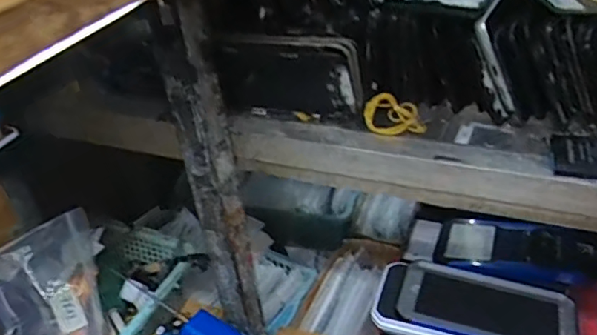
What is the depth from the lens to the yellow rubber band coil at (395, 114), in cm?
41.5
